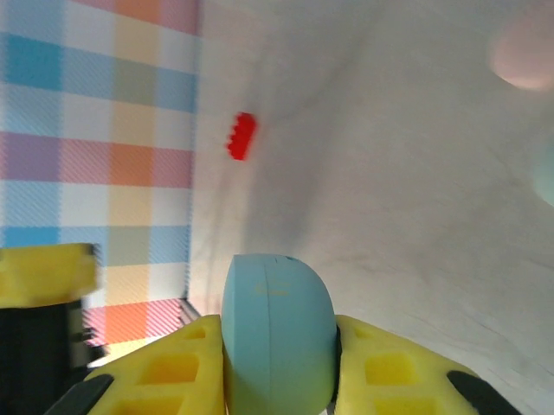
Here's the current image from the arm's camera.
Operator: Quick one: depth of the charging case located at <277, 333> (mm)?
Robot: approximately 72 millimetres
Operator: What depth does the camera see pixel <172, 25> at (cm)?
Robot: approximately 74.7 centimetres
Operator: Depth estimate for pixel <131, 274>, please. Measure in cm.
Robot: approximately 74.7 centimetres
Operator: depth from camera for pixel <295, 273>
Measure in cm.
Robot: approximately 8.5 centimetres
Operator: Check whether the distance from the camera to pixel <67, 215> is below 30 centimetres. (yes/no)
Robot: no
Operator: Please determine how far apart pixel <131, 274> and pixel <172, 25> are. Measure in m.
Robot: approximately 0.559 metres
